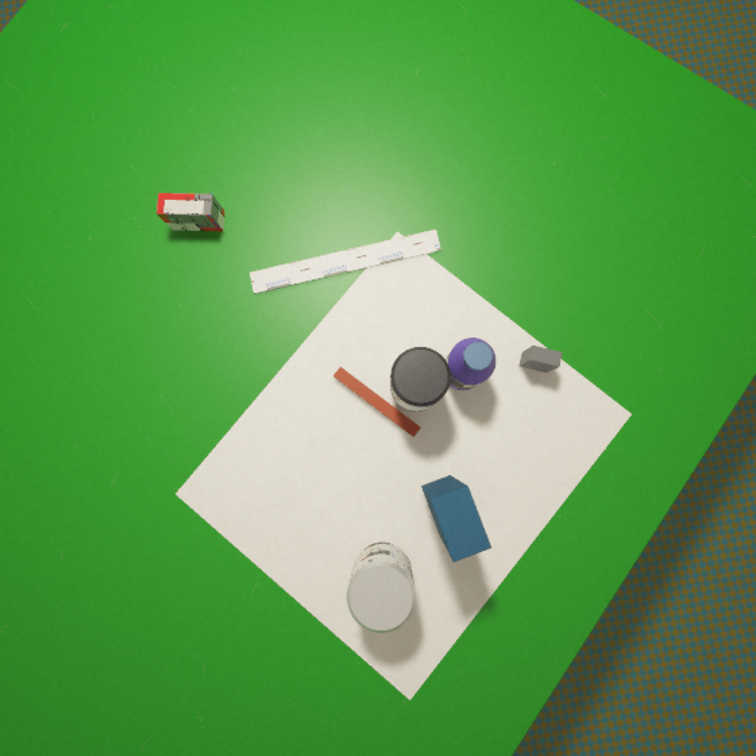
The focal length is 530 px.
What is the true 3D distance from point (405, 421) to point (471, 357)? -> 5.7 inches
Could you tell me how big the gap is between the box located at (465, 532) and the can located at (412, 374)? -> 3.5 inches
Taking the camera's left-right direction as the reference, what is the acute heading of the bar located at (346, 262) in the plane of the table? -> 13°
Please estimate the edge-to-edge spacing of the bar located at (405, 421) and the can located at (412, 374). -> 0.2 inches
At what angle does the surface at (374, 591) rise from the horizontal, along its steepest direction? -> 0°
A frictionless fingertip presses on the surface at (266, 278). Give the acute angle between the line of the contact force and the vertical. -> 0°
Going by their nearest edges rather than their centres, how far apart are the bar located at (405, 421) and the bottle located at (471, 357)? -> 2.6 inches
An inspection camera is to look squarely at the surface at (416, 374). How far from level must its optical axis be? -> 90°
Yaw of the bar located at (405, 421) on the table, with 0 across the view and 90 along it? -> 37°
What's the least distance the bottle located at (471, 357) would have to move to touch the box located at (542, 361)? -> 1.8 inches
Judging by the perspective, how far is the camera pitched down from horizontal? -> 83°
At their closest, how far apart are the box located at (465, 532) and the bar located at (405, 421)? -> 2.4 inches
